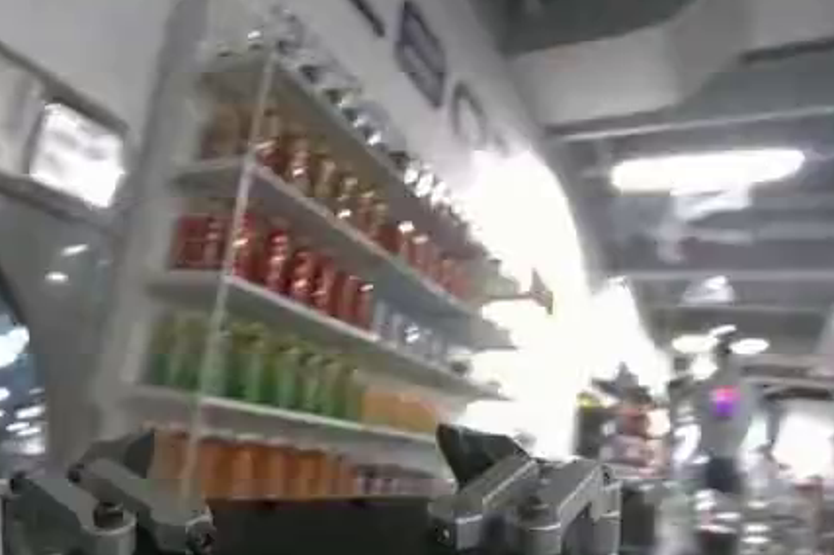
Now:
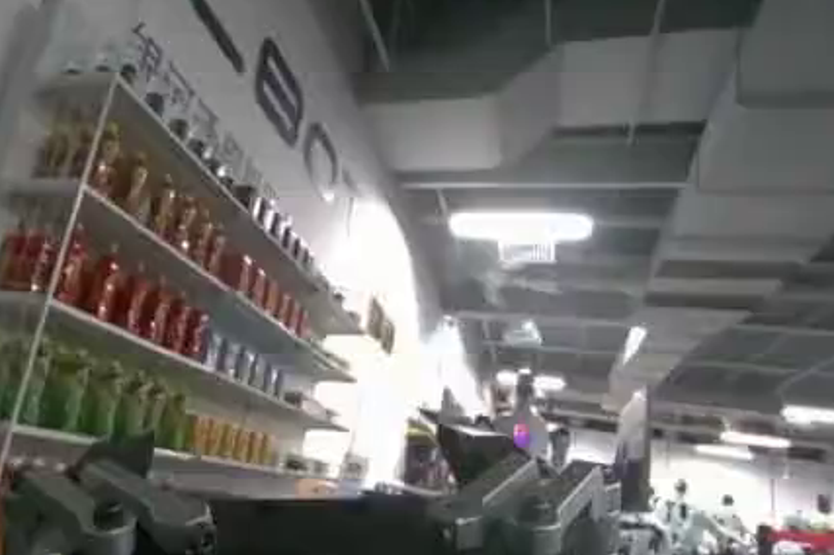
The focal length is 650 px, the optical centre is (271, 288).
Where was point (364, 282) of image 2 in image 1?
[520, 245]
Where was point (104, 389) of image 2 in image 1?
[279, 361]
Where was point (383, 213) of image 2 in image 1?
[539, 170]
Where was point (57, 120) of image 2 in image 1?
[217, 102]
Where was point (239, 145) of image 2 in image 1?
[386, 111]
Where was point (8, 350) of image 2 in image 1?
[190, 326]
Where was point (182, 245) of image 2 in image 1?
[343, 216]
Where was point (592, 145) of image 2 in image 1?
[791, 68]
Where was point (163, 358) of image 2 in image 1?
[331, 329]
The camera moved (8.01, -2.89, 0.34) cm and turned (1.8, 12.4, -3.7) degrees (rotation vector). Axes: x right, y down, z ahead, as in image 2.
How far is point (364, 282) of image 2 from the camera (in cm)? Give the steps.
Same point in image 1: (520, 245)
Lens distortion: small
Without the rotation = (520, 245) rotated by (-1.8, -12.4, 3.7) degrees = (370, 278)
Disparity in x = 370 − 364 = 6 px, too small to triangulate
Depth ≈ 560.1 cm
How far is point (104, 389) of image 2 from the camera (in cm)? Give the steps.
Same point in image 1: (279, 361)
Lens distortion: small
Without the rotation = (279, 361) rotated by (-1.8, -12.4, 3.7) degrees = (131, 379)
Disparity in x = 131 − 104 = 27 px
Pixels from centre = 131 − 271 = -140 px
Depth = (focal length × move right − pixels from centre × move ahead) / disparity = (650 × 8.01 − (-140) × 0.34) / 27 = (5206.5 − (-47.6)) / 27 = 5254.1 / 27 = 194.6 cm
